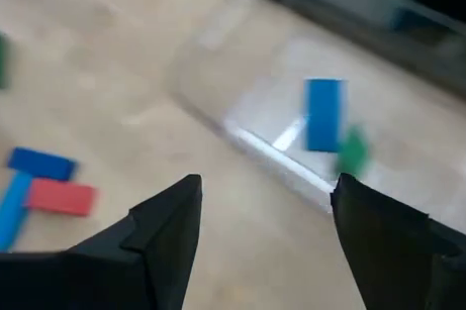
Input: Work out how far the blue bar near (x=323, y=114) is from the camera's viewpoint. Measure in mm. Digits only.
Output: 301
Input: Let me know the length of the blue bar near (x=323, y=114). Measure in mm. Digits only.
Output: 68
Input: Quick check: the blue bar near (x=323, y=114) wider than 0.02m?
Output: Yes
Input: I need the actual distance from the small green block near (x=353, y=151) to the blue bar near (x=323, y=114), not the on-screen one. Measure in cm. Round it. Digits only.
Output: 4
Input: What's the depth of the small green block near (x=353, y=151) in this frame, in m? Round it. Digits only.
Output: 0.30
